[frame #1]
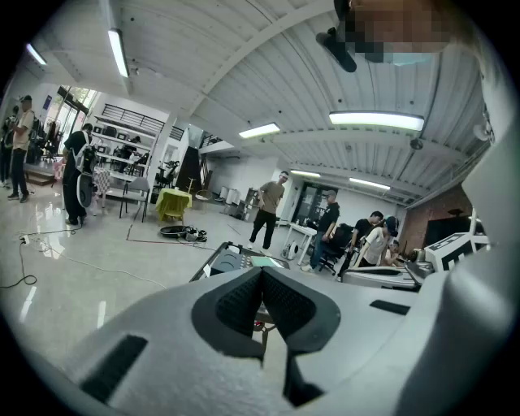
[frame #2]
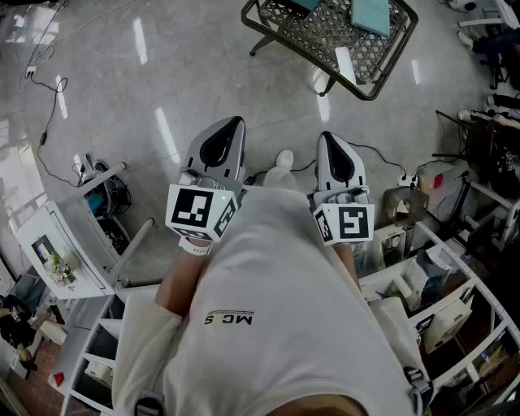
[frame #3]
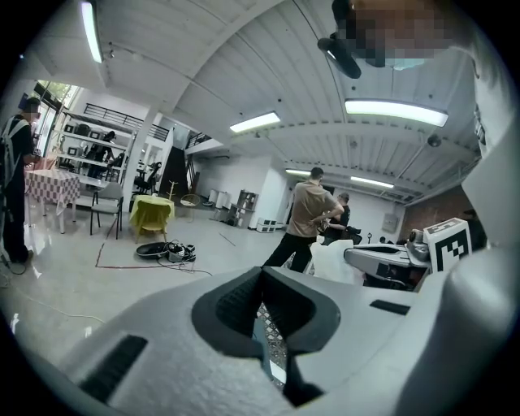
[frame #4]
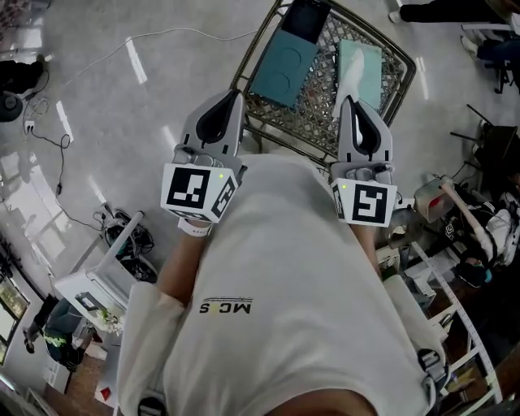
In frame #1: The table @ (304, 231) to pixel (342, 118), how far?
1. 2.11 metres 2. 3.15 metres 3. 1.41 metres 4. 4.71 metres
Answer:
1. 2.11 metres
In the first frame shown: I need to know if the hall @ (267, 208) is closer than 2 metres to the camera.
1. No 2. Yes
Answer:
1. No
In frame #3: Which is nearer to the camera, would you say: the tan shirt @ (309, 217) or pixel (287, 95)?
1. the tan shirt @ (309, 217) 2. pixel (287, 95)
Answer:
1. the tan shirt @ (309, 217)
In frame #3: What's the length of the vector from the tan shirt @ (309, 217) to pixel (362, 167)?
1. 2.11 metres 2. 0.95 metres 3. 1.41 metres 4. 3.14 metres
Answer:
4. 3.14 metres
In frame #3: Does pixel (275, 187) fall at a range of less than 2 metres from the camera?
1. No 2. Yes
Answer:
1. No
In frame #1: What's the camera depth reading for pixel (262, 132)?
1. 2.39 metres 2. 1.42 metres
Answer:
1. 2.39 metres
